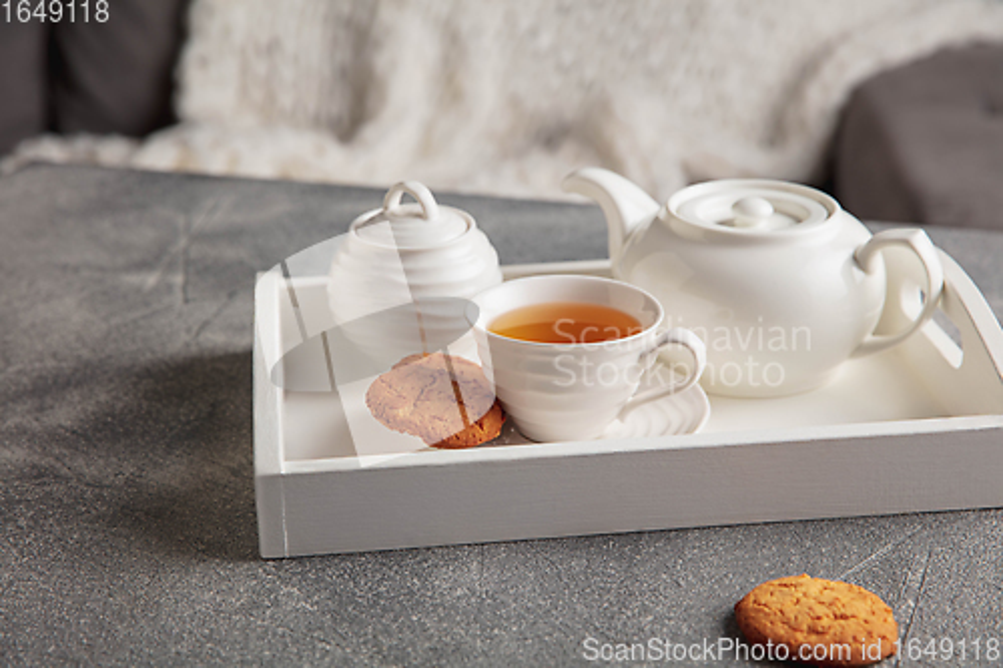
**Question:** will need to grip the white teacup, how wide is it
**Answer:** 0.085 meters

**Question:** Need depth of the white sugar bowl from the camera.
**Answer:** 0.802 meters

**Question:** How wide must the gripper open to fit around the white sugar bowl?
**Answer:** 0.099 meters

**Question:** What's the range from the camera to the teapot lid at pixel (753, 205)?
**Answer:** 0.787 meters

